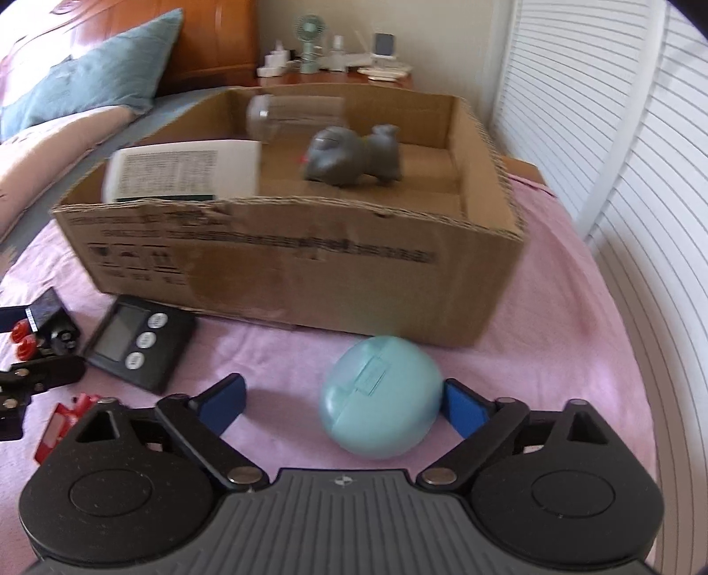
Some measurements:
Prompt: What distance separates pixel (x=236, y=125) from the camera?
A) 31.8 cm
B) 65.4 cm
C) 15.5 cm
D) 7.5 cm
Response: A)

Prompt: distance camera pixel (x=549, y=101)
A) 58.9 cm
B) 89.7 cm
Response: A)

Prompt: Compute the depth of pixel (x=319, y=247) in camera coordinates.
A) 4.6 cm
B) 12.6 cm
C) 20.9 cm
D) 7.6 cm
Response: B)

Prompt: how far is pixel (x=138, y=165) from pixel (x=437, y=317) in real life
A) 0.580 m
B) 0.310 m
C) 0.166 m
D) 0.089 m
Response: C)

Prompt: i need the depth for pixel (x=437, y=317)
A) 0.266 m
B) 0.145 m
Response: B)

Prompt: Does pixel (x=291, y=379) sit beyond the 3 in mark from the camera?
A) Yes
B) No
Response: A)

